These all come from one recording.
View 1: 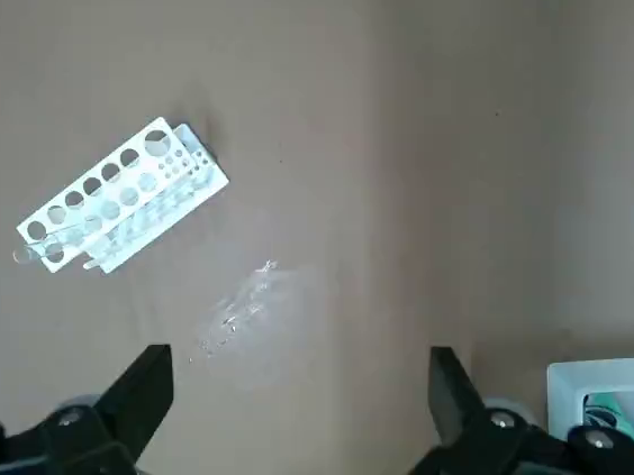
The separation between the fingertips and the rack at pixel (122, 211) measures 420 mm.
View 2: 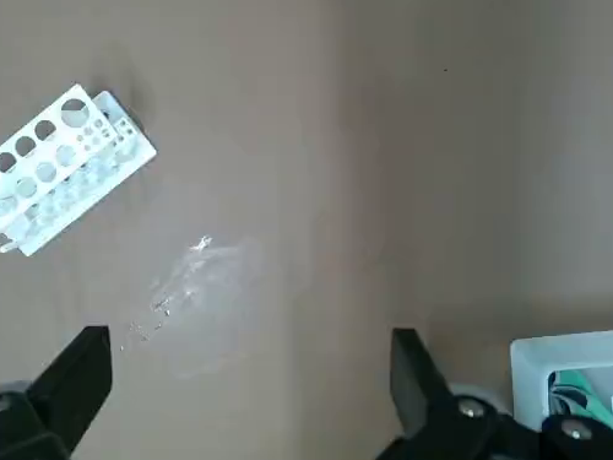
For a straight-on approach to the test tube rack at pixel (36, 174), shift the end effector 256 mm to the left and 13 mm up.
